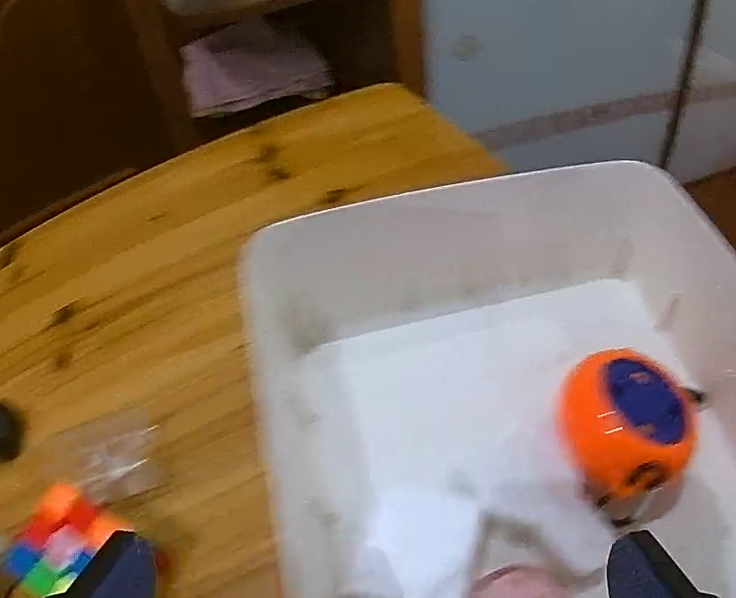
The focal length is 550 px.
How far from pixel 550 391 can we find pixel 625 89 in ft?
3.557

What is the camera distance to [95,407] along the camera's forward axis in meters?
0.329

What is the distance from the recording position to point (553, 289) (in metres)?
0.347

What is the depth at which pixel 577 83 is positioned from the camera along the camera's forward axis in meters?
1.034

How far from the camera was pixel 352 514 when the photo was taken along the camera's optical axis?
0.857ft

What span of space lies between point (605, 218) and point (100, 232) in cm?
41.5

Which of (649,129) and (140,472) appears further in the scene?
(649,129)

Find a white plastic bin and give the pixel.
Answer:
(278,356)

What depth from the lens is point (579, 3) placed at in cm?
89.0

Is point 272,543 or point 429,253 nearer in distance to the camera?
point 272,543

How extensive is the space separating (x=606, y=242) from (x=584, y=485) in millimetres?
168

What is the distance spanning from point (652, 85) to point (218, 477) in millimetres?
1292

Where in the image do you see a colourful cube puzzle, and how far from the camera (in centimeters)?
(65, 551), 20.8 centimeters

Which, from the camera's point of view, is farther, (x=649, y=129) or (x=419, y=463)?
(x=649, y=129)

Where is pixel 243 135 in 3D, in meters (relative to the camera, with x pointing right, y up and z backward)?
(-0.126, 0.169, -0.529)

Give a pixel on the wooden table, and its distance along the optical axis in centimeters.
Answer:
(65, 285), 41.5 centimeters

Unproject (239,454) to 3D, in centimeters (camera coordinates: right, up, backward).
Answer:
(-7.4, -8.8, -29.6)

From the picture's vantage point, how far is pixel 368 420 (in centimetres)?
29.7

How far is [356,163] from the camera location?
471mm

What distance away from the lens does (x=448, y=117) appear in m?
0.975
